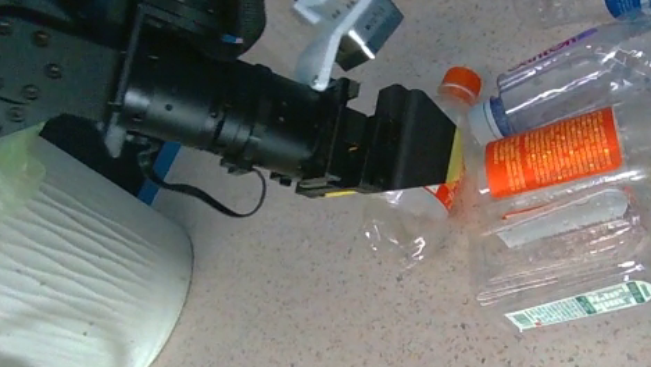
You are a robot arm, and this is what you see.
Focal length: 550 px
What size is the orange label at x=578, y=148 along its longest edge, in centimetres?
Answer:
The estimated length of the orange label at x=578, y=148 is 7.4 cm.
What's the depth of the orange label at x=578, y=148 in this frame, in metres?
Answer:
The orange label at x=578, y=148 appears at a camera distance of 0.302 m.
